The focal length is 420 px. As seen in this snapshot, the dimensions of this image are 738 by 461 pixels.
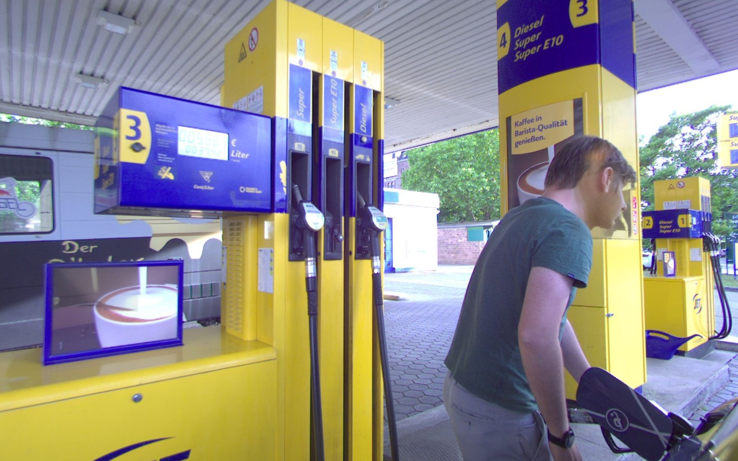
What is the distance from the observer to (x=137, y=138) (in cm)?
132

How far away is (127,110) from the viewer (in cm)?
124

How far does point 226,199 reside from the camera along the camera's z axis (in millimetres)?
1305

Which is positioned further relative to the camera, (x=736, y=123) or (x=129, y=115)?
(x=736, y=123)

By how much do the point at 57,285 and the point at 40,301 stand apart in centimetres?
21

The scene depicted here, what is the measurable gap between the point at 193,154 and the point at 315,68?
51 cm

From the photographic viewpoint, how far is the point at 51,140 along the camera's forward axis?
172 inches

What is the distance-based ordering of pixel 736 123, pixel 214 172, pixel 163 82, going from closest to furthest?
pixel 163 82 → pixel 214 172 → pixel 736 123

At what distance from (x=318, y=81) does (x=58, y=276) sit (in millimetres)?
4202

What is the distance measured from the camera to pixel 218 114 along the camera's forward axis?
51.1 inches

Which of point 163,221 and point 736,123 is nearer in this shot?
point 163,221

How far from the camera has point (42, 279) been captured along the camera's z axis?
414 centimetres

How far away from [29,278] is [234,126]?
4049 millimetres

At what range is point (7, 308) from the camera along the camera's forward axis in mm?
3986

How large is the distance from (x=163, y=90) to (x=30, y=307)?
4161 millimetres

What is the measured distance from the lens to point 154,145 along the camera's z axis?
133 cm

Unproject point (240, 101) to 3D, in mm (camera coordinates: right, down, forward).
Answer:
(-412, -399, 1350)

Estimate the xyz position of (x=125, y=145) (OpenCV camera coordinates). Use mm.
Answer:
(-771, -261, 1318)

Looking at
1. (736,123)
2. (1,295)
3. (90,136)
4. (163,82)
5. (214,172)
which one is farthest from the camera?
(736,123)

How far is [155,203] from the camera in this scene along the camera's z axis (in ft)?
4.28

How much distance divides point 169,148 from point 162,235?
3.80 m

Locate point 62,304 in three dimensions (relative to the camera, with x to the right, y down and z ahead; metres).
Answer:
(-3.17, 0.74, 4.29)

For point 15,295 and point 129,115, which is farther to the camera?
point 15,295
